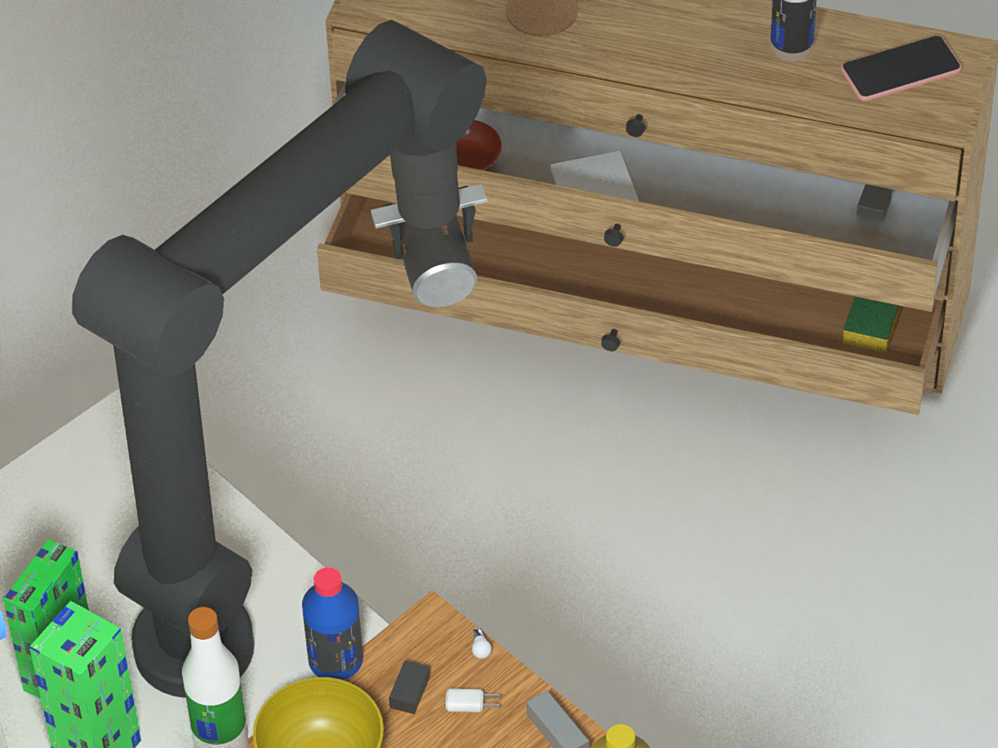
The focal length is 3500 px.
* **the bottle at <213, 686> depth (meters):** 3.70
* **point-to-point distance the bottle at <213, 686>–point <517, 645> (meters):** 1.13
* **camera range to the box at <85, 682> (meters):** 3.65
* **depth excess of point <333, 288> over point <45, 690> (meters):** 1.33
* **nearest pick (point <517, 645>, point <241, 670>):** point <241, 670>
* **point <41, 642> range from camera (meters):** 3.66
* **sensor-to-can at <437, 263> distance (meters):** 3.88
